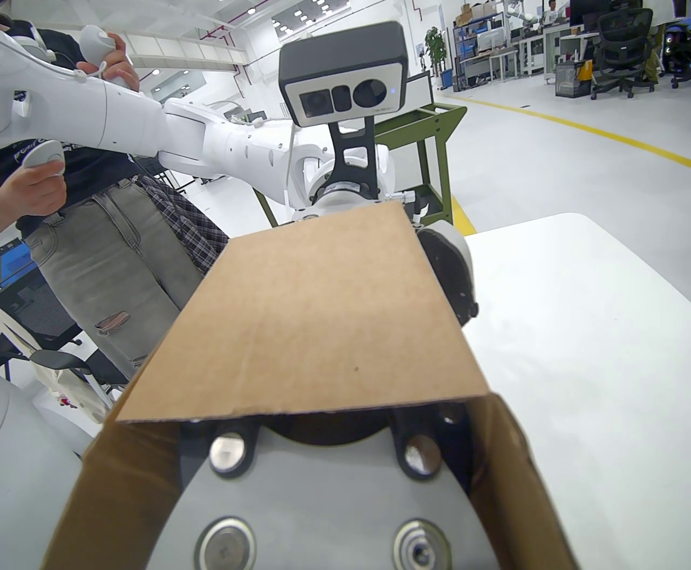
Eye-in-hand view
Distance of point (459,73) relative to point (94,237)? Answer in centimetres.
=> The distance of point (94,237) from point (459,73) is about 551.0 centimetres.
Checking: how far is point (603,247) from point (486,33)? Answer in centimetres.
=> From point (603,247) to point (486,33) it is 526.5 centimetres.
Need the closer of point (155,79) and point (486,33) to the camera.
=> Looking at point (155,79) and point (486,33), what sits nearer the lens is point (486,33).
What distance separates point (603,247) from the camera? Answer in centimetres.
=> Judging by eye, point (603,247) is 36.5 centimetres from the camera.
